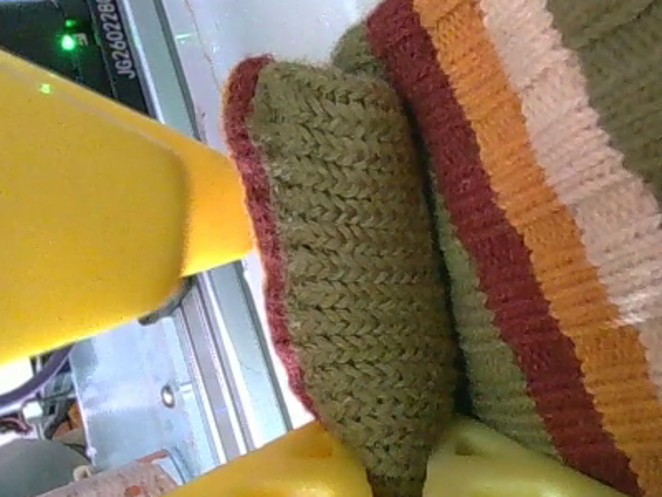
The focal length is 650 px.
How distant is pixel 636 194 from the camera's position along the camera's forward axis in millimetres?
58

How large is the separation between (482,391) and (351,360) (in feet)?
0.061

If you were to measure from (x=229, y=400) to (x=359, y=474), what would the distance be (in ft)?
0.514

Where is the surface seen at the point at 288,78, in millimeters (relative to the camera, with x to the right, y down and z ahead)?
(-5, -19, 74)

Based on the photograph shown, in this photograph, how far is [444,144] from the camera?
7.7cm

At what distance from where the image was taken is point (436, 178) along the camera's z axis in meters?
0.079

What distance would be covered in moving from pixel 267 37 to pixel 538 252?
0.284 feet

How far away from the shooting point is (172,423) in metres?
0.288

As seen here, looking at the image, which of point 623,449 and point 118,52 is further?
point 118,52

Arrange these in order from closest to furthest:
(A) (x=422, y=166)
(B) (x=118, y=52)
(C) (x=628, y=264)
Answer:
(C) (x=628, y=264)
(A) (x=422, y=166)
(B) (x=118, y=52)

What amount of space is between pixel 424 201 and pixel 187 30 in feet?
0.407

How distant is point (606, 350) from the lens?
66 mm

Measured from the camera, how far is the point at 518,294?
7.3cm

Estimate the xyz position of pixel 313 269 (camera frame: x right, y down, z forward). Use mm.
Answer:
(-2, 2, 76)

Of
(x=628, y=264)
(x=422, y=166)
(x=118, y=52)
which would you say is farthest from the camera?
(x=118, y=52)

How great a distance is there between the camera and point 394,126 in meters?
0.077

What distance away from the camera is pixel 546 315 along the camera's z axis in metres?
0.070

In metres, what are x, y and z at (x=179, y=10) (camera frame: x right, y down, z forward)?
(-0.042, -0.066, 0.182)

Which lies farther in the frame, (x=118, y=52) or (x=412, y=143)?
(x=118, y=52)

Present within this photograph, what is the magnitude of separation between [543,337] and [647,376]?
0.48 inches

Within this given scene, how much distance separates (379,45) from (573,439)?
5.3cm

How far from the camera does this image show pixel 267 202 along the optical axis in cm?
7.6

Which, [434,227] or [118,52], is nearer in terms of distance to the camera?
[434,227]
